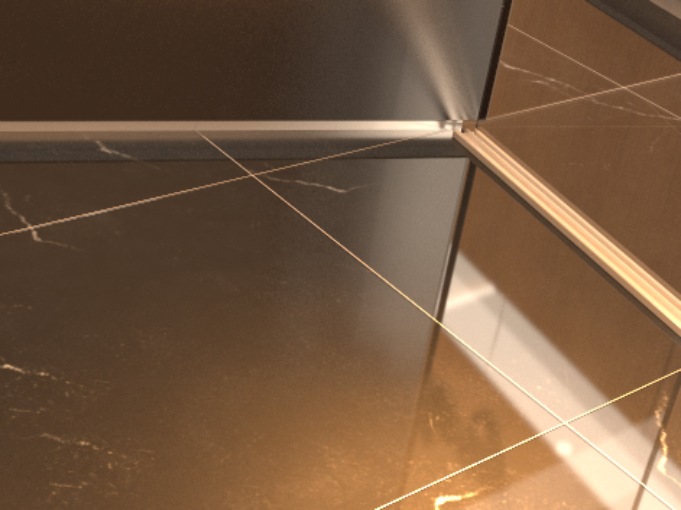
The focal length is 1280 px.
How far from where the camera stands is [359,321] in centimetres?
251

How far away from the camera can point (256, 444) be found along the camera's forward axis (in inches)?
85.1

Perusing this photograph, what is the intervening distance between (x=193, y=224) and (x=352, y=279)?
0.37 meters

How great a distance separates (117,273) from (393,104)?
3.08ft

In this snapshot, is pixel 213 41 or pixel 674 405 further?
pixel 213 41

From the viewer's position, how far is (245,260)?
8.65 ft

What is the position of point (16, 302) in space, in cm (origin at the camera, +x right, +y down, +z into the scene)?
(-60, 9, 240)

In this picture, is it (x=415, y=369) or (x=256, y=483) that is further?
(x=415, y=369)

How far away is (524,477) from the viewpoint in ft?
7.16

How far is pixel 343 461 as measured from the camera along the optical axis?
2152 millimetres

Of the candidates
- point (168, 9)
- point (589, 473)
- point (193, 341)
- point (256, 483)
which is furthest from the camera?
point (168, 9)

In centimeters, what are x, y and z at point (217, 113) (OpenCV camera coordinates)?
(-29, -33, 303)

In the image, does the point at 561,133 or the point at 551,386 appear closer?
the point at 551,386

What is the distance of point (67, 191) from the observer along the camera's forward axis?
2.77 metres

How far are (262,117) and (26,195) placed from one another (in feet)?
2.04

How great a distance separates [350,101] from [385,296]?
70cm

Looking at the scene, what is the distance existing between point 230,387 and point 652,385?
2.69 feet

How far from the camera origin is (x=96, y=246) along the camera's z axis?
2604mm

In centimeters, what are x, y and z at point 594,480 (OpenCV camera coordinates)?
(44, 39, 220)

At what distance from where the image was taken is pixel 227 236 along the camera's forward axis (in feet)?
8.89

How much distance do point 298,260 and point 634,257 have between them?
2.41 feet

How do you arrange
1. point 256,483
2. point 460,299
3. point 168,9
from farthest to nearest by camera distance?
point 168,9
point 460,299
point 256,483

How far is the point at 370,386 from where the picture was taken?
2339 millimetres
